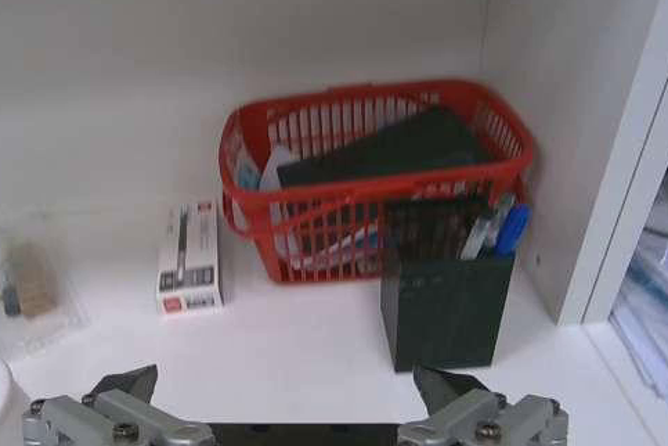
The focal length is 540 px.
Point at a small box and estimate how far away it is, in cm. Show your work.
Position in the image: (188, 254)
Edges: (159, 259), (219, 256)
Apparent size = sqrt((219 - 159)^2 + (259 - 256)^2) = 60 px
Physical size ≈ 5.7 cm
Depth = focal length * physical size / apparent size = 540 * 5.7 / 60 = 51.3 cm
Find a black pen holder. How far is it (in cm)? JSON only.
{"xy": [448, 302], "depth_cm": 36.1}
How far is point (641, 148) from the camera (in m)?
0.326
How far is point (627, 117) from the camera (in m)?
0.314
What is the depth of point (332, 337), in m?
0.445
